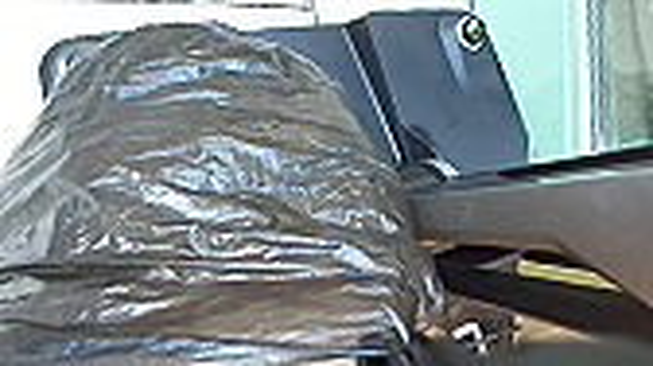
1. How far into the scene is the spot at (336, 40), counting from the camera?
21.5 inches
2. How far into the scene is the spot at (647, 223), counting from the camera?
5.3 inches
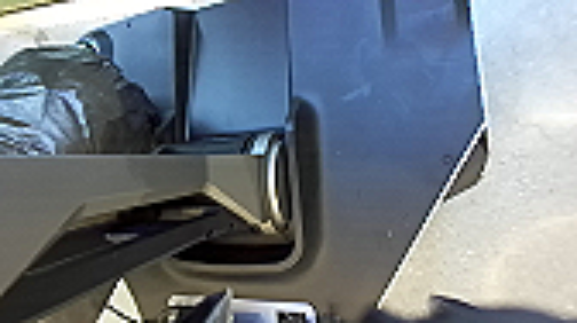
3. How far into the scene is the spot at (427, 194), counting from the camera?
14.2 inches
4. How far into the scene is the spot at (200, 235), counting from the camera?
10.2 inches
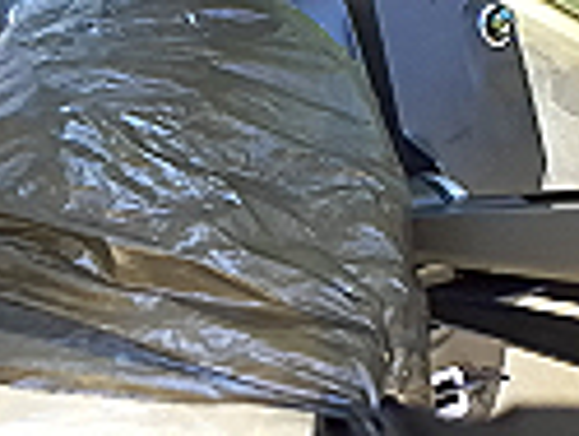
5. How far into the scene is the spot at (159, 178), counting from the camera?
5.9 inches
6. How far into the scene is the spot at (386, 57), counting from the camera?
20.0 inches
